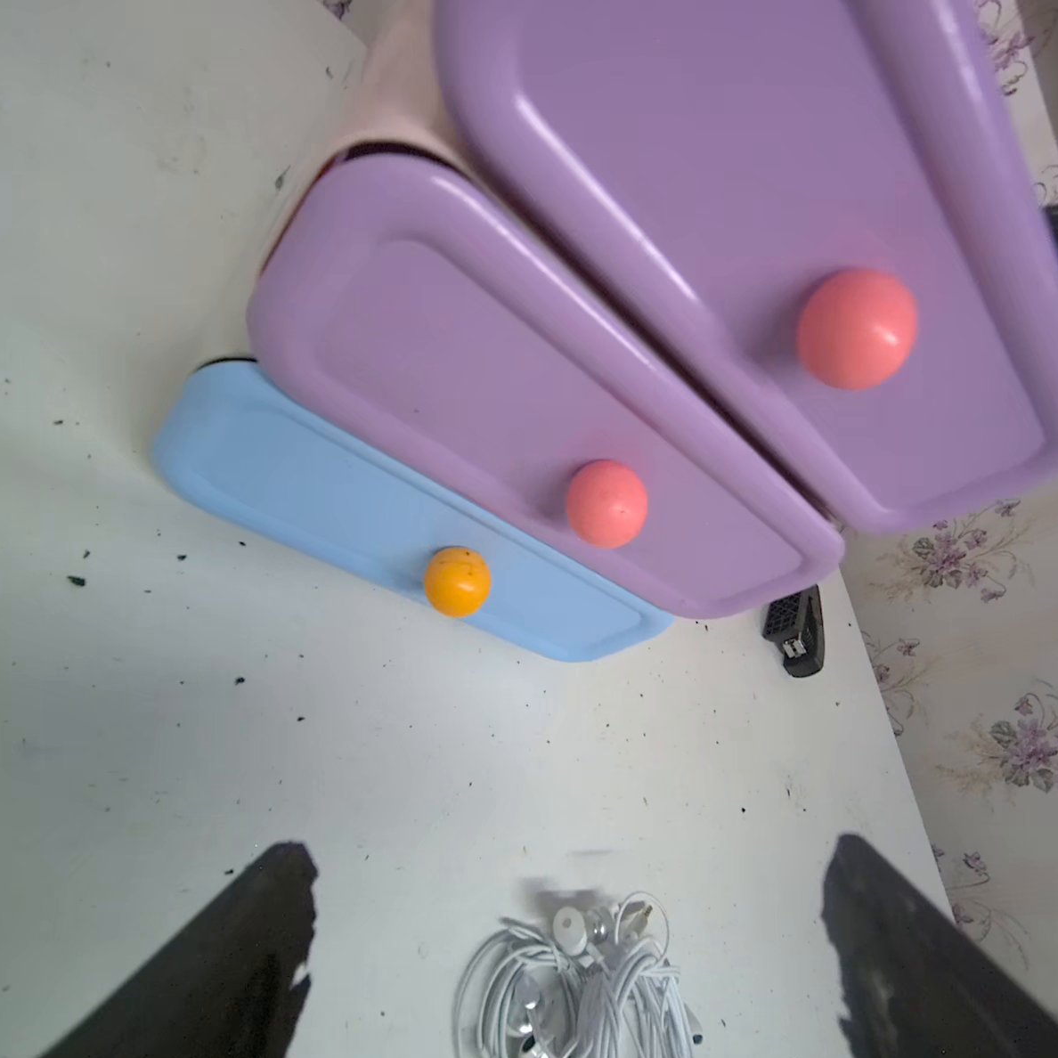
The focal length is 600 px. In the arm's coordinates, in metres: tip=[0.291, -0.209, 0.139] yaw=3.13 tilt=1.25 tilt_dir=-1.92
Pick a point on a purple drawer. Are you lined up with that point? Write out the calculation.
Purple drawer: at (738, 150)
Spot straight below the gripper: (238, 925)
Gap right in the picture: about -0.017 m, after correcting for the viewing angle (in raw pixels, the point is right of the landing spot)
Gap up in the picture: about 0.106 m
Picture right, in the arm's axes = (cos(yaw), sin(yaw)) = (cos(3.13), sin(3.13)) = (-1.000, 0.012)
Picture up, in the arm's axes = (-sin(yaw), cos(yaw)) = (-0.012, -1.000)
Move = gap right * picture right + gap up * picture up = -0.017 * (-1.000, 0.012) + 0.106 * (-0.012, -1.000) = (0.016, -0.106) m
New position = tip + move = (0.291, -0.209) + (0.016, -0.106) = (0.307, -0.315) m
Distance to move = sqrt(0.016^2 + (-0.106)^2) = 0.107 m
Lined up (within 0.02 m)? 0.107 >= 0.02, so no
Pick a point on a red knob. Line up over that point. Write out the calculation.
Red knob: at (858, 328)
Spot straight below the gripper: (238, 925)
Gap right in the picture: about 0.022 m
Gap up in the picture: about 0.090 m
Picture right, in the arm's axes = (cos(yaw), sin(yaw)) = (cos(3.13), sin(3.13)) = (-1.000, 0.012)
Picture up, in the arm's axes = (-sin(yaw), cos(yaw)) = (-0.012, -1.000)
Move = gap right * picture right + gap up * picture up = 0.022 * (-1.000, 0.012) + 0.090 * (-0.012, -1.000) = (-0.023, -0.090) m
New position = tip + move = (0.291, -0.209) + (-0.023, -0.090) = (0.268, -0.299) m
Distance to move = sqrt((-0.023)^2 + (-0.090)^2) = 0.093 m
Lined up before moving (within 0.02 m)? 0.093 >= 0.02, so no
